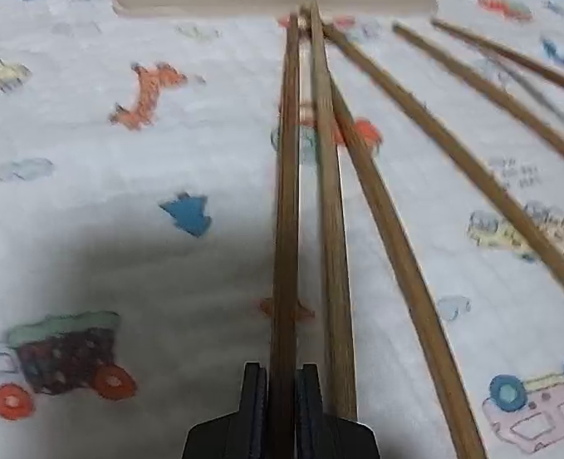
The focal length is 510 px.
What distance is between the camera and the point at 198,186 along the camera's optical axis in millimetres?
174

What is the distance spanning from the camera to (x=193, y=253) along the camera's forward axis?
0.158 meters

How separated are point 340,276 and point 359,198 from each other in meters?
0.036

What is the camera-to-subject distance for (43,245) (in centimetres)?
15.0

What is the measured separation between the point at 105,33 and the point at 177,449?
192 mm

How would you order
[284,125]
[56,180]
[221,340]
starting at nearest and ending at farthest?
[221,340] → [56,180] → [284,125]

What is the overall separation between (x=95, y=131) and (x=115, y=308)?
7.6cm

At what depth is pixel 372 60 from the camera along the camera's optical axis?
0.781ft

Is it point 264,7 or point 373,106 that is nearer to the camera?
point 373,106

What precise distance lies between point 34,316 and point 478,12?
0.317 metres

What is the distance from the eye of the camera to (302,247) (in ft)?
0.543

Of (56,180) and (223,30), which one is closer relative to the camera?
(56,180)

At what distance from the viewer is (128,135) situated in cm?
18.5

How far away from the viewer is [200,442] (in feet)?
0.307

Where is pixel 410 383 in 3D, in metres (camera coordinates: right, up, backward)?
(0.038, -0.045, -0.142)

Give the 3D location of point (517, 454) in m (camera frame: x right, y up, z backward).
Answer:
(0.071, -0.067, -0.132)

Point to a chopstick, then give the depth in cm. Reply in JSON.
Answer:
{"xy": [286, 228], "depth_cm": 16.9}

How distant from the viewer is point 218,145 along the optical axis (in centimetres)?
18.8
